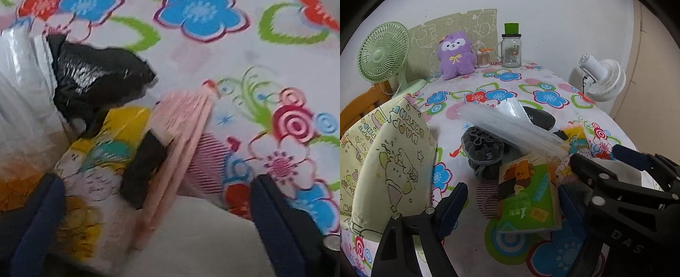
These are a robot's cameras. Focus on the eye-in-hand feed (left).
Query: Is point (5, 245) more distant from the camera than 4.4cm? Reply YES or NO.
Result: YES.
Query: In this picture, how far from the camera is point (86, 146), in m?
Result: About 0.136m.
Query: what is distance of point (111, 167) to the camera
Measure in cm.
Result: About 12.6cm.
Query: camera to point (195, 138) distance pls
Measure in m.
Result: About 0.169m.
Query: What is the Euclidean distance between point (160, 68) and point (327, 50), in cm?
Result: About 13.3cm.
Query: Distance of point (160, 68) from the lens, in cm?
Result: About 21.7cm.
